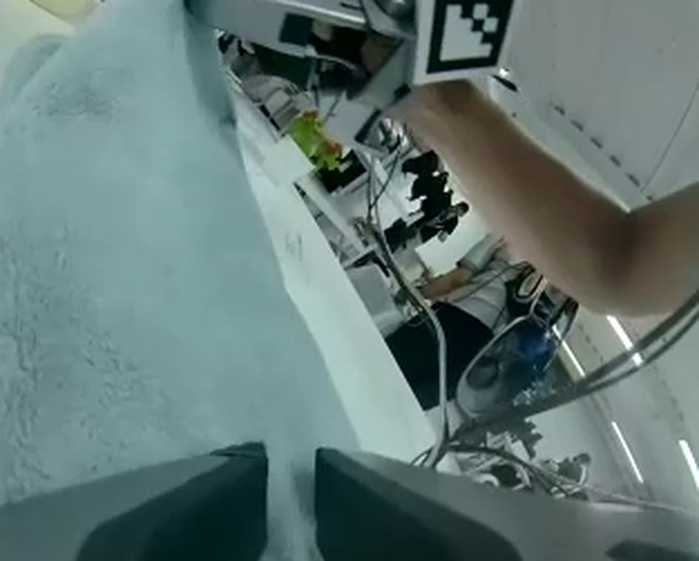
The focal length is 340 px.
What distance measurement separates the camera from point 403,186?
233.8 centimetres

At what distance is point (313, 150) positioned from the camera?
522 mm

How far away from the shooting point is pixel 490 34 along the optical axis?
6.81 inches

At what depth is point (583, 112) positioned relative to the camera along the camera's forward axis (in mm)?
2622

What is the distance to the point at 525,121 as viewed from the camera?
10.553 ft

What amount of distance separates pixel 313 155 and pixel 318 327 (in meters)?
0.324

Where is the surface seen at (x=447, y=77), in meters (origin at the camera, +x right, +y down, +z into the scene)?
(0.064, -0.126, 0.194)

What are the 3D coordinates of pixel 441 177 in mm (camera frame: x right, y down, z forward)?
(641, -706, 2297)

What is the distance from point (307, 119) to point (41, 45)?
1.311 feet

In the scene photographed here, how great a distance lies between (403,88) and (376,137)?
0.067 metres

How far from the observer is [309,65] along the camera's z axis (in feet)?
0.743

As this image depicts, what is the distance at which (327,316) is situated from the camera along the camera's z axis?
0.368 meters

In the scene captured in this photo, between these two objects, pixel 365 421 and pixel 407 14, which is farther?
pixel 365 421

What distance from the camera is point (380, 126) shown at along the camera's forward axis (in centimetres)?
25.7

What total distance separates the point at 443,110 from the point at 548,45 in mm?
3199

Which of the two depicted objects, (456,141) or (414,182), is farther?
(414,182)

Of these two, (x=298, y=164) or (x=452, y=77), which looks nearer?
(x=452, y=77)
